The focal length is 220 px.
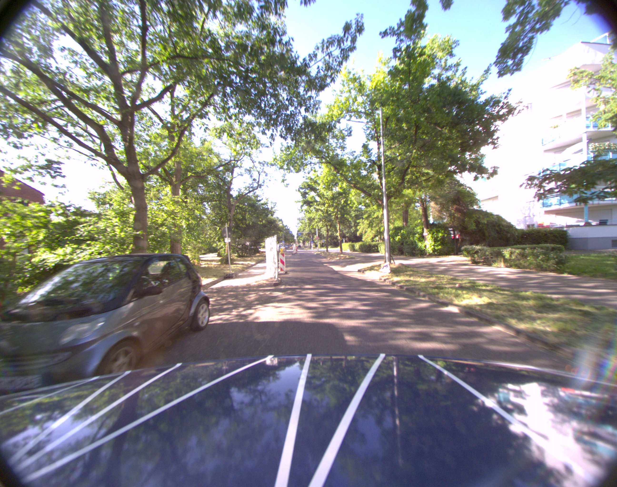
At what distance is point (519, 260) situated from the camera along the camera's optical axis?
10.0 meters

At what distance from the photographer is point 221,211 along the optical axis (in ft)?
96.2

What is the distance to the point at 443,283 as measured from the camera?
8195mm

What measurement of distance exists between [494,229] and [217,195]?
24.7m

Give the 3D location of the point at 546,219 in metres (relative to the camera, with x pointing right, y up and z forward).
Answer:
(20.99, 2.33, 19.20)

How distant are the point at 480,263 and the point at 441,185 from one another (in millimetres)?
5438

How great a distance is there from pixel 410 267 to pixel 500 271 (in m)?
4.22

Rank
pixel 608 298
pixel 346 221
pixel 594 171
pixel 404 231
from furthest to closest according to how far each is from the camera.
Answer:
pixel 346 221 → pixel 404 231 → pixel 594 171 → pixel 608 298

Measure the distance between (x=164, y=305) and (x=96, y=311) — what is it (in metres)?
0.81

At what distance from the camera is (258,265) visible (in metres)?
19.7

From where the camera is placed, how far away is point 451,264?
44.0 feet

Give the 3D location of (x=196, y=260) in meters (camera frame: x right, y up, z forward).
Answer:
(-8.51, -1.11, 16.33)

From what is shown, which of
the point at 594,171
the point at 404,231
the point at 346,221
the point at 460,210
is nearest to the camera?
the point at 594,171

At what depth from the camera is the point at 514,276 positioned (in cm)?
886

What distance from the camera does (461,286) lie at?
25.0 feet

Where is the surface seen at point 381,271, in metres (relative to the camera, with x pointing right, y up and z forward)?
(3.64, -1.31, 10.93)

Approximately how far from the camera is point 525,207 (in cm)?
2173

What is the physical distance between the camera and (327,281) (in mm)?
10055

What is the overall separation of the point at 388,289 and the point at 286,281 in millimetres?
4506

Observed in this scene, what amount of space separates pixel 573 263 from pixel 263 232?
27.8 meters

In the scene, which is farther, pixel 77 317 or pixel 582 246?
pixel 582 246

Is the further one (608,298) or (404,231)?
(404,231)

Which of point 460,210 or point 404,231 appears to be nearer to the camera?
point 460,210
